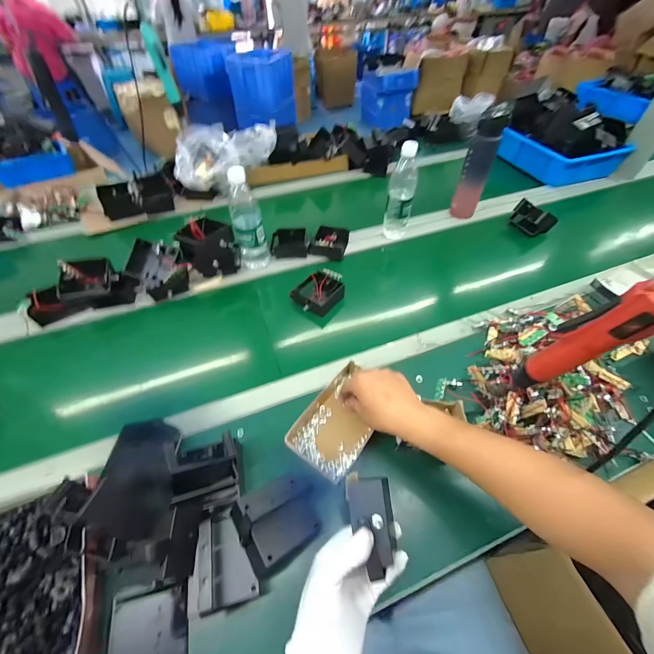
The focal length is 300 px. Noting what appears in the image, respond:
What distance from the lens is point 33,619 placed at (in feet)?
1.120

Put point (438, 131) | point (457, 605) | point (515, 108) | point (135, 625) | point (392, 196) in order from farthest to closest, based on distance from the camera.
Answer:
1. point (438, 131)
2. point (515, 108)
3. point (392, 196)
4. point (457, 605)
5. point (135, 625)

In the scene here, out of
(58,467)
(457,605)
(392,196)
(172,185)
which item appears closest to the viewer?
(58,467)

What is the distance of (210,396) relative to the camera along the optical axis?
3.142ft

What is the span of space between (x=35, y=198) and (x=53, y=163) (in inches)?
17.20

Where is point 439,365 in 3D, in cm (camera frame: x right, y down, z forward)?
(23.2, 7.8, 62.3)

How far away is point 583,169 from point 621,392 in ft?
2.481

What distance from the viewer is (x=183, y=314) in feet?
2.706

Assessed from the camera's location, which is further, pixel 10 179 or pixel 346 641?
pixel 10 179

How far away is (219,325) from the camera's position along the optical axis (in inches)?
35.71

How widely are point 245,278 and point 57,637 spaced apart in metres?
0.631

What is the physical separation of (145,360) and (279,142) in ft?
2.483

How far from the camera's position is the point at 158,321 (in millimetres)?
805

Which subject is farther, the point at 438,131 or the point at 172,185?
the point at 438,131

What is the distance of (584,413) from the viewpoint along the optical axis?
0.467 metres

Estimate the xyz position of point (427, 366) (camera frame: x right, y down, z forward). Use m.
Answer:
(0.211, 0.083, 0.630)

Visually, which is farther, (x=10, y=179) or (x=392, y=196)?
(x=10, y=179)

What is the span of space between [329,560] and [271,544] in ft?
0.234

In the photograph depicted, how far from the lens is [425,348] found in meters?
0.588

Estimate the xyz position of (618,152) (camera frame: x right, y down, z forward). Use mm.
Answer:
(882, -528, 913)

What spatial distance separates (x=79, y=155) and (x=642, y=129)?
6.690 ft

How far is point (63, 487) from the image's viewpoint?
0.360 meters

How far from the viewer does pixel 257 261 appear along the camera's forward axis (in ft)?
2.464
